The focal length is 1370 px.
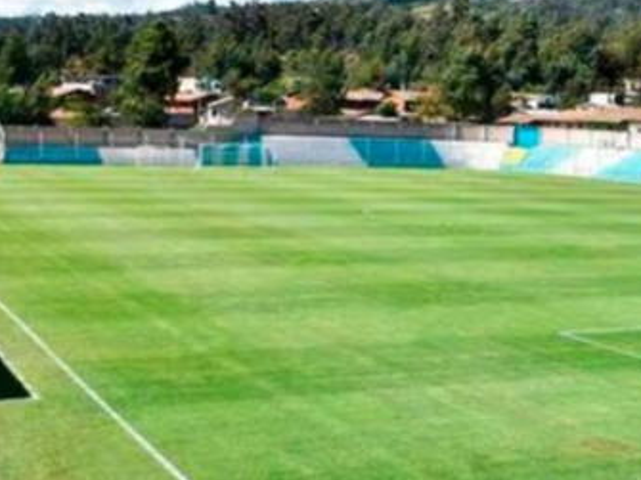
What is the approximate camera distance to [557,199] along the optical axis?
193 ft

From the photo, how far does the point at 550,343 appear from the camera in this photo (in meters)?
26.1

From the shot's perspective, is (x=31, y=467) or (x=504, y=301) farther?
(x=504, y=301)

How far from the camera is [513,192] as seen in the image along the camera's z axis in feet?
207

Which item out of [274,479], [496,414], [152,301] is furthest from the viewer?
[152,301]

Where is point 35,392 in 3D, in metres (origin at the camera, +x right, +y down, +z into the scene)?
(-4.51, 2.43, 22.16)

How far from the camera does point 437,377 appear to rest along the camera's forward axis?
2316 centimetres

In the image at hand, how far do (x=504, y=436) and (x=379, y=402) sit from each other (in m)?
2.64

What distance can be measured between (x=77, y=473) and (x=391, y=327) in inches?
423

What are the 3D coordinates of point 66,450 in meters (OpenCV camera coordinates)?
(-3.43, 2.85, 18.84)

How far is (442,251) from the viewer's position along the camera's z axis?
3948cm

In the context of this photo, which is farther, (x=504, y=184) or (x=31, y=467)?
(x=504, y=184)

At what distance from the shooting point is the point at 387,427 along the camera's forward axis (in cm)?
1995

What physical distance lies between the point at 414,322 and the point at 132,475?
11.3 metres

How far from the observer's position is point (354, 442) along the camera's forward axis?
19.1 meters

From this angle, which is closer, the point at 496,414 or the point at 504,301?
the point at 496,414

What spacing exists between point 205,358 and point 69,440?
547 centimetres

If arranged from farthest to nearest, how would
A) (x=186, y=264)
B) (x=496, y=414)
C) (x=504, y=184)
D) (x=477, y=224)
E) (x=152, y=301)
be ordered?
(x=504, y=184), (x=477, y=224), (x=186, y=264), (x=152, y=301), (x=496, y=414)

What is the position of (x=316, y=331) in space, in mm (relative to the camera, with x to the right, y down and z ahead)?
(-74, 1803, 27013)

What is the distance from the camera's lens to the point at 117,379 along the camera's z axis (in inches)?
904

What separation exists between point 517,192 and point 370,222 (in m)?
17.8

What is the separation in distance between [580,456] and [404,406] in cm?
353

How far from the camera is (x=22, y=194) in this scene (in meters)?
55.8
